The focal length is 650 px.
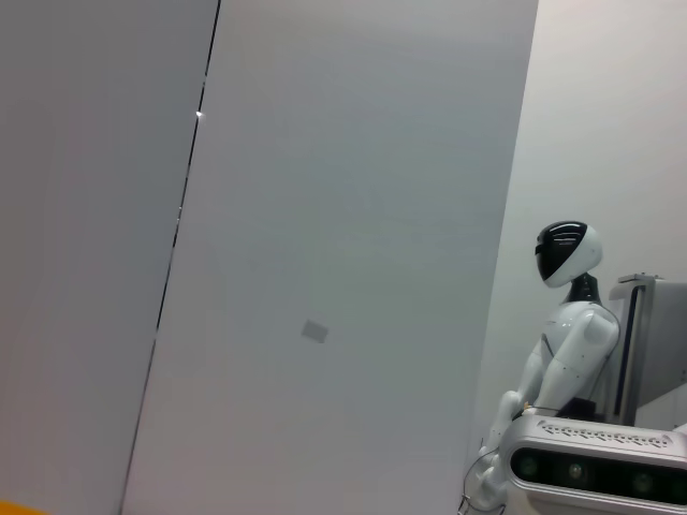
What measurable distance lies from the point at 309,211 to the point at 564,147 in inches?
82.56

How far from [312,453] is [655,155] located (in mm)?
2316

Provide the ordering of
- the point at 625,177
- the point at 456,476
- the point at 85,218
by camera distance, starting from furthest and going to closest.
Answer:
1. the point at 625,177
2. the point at 456,476
3. the point at 85,218

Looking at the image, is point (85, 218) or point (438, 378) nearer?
point (85, 218)

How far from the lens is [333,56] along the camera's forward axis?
823 mm

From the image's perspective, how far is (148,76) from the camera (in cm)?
69.7

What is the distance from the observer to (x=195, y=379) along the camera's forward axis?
81.0cm

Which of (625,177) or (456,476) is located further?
(625,177)

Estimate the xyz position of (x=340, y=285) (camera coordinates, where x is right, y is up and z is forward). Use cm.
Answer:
(0.5, -3.1, 80.1)

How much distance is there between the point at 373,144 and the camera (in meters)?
0.810

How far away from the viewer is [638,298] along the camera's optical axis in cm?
188.7

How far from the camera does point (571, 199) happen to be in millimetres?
2609

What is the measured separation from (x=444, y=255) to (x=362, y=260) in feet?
0.329

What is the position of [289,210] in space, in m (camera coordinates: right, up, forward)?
(-0.059, 0.062, 0.814)

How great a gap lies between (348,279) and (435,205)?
0.458ft

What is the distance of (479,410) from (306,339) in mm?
1905

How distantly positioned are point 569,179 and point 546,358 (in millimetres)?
939

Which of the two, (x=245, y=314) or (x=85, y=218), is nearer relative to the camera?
(x=85, y=218)

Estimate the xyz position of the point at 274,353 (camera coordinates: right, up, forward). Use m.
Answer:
(-0.076, -0.115, 0.803)

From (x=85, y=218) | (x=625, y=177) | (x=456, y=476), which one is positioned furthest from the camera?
(x=625, y=177)

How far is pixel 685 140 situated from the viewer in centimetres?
259.9

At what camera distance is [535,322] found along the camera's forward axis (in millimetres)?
2551

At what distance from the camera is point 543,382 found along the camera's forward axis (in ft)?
6.016
